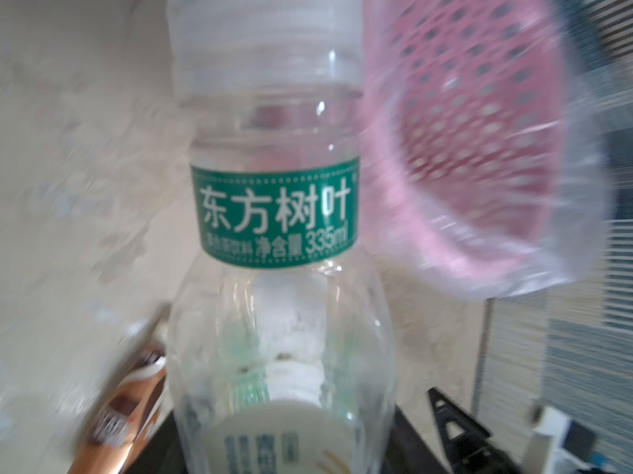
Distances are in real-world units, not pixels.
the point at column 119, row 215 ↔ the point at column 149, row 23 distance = 221mm.
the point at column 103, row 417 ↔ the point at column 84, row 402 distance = 46mm.
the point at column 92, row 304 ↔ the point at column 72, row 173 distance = 134mm.
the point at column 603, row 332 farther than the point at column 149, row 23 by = 322mm.
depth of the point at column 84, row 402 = 269mm.
